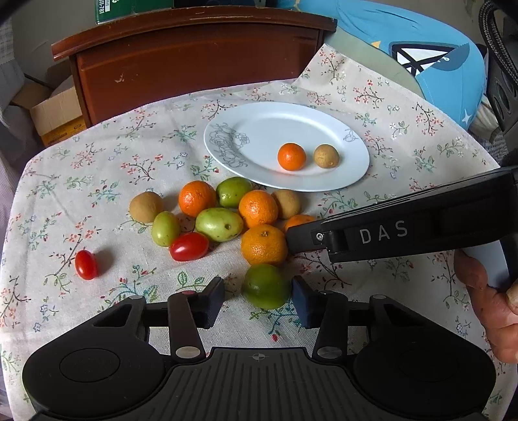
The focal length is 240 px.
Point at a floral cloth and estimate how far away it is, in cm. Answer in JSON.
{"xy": [74, 193], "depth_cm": 21.6}
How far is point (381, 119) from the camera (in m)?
0.346
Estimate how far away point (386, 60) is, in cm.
28.9
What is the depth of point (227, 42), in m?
0.309
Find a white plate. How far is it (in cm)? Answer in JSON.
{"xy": [245, 138], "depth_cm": 28.6}
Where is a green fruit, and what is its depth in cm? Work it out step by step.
Location: (220, 224)
Opposite edges: (196, 221), (242, 228)
Span in the image = √((242 - 196)² + (228 - 221)²) = 47 px
Real span ≈ 3.7 cm
Distance = focal length × real span / span in the image = 240 × 3.7 / 47 = 18.9 cm
